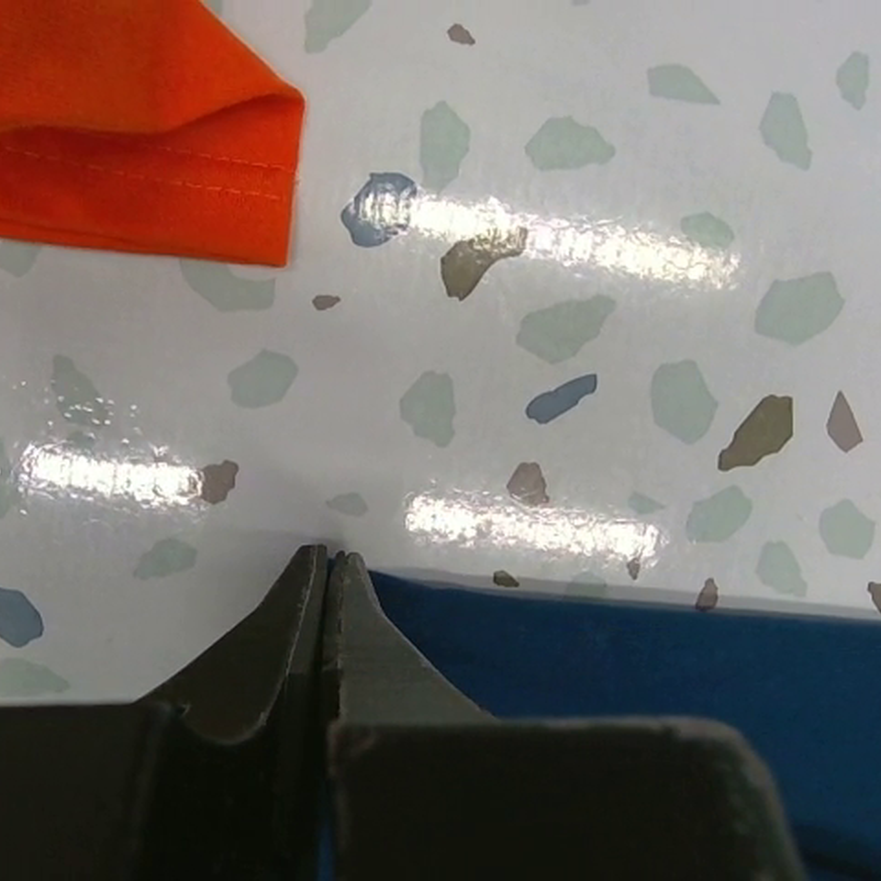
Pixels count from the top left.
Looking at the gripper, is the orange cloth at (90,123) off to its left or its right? left
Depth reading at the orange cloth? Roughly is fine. The camera is 4 in from the orange cloth.
